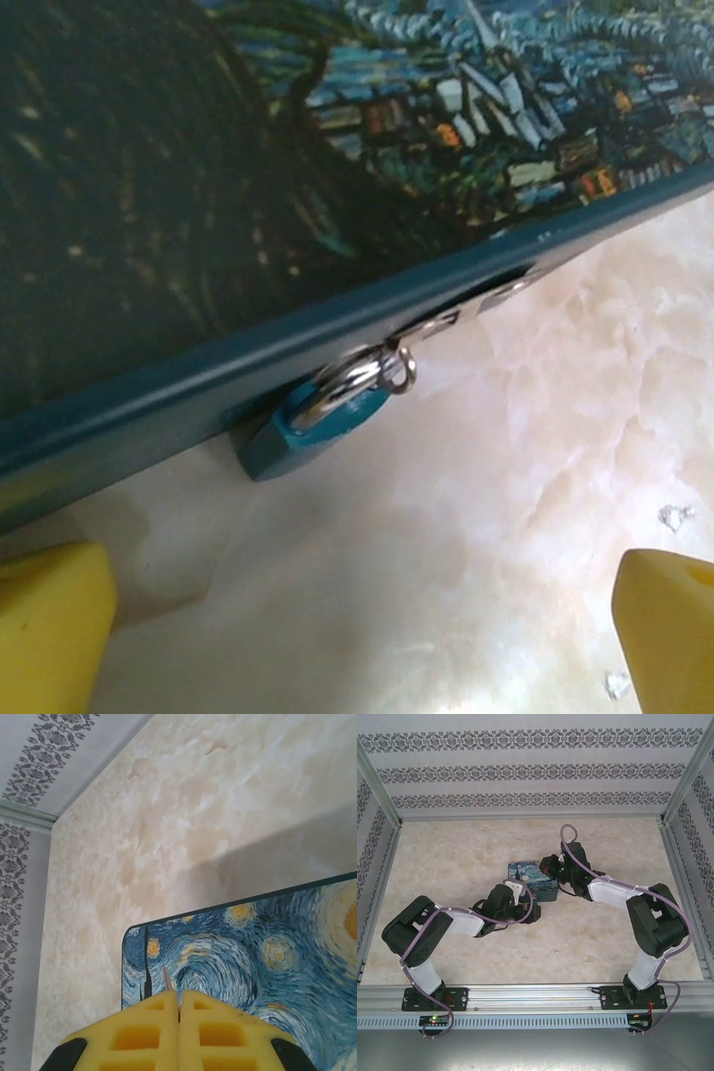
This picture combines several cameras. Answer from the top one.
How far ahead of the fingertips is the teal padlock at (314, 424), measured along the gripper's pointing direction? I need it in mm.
roughly 9 mm

